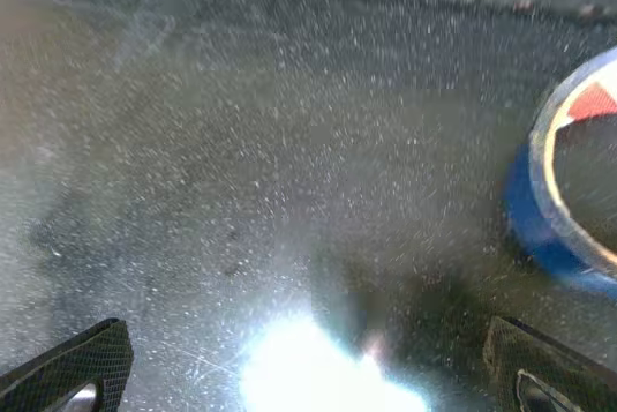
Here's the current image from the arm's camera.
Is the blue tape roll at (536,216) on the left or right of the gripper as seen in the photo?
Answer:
Right, I think.
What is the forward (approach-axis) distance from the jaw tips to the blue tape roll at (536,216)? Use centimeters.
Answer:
Approximately 4.0 centimeters.
